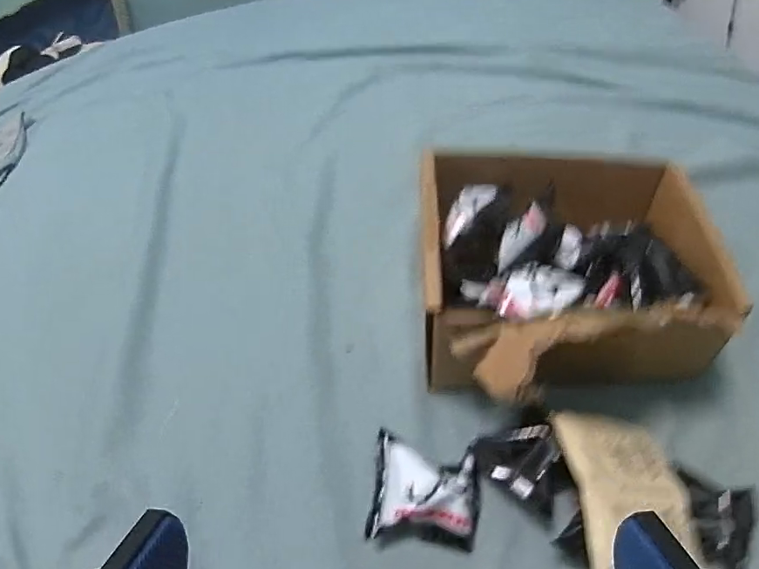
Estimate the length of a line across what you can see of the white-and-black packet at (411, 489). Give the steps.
True size ≈ 5.1 cm
Endpoints: (374, 484), (479, 498)
Apparent size = √((479 - 374)² + (498 - 484)²) = 106 px
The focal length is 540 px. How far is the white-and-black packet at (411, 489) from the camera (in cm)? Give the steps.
Distance from the camera = focal length × true size / apparent size = 540 × 5.1 / 106 = 26.0 cm
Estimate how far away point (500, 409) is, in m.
0.30
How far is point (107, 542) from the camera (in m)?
0.26
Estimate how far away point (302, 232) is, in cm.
38.1
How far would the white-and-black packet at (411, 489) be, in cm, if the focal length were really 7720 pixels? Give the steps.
Distance from the camera = focal length × true size / apparent size = 7720 × 5.1 / 106 = 371.4 cm
